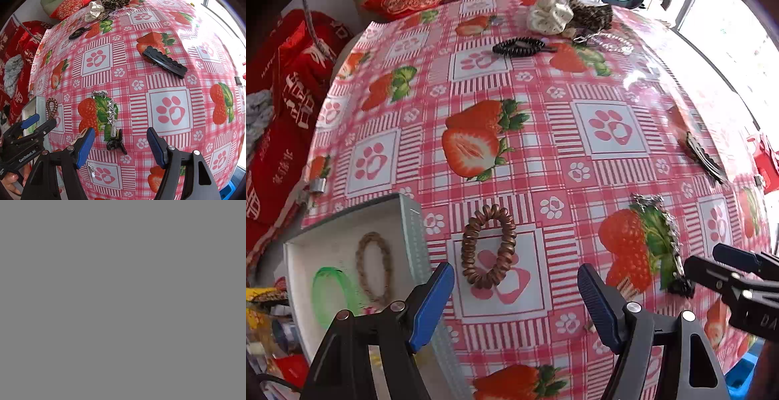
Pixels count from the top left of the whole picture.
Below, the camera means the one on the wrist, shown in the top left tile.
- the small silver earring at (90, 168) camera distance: 15.5 cm
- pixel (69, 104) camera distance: 18.7 cm
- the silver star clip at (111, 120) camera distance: 15.3 cm
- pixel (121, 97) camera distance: 15.6 cm
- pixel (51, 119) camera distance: 13.8 cm
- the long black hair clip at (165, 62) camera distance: 13.3 cm
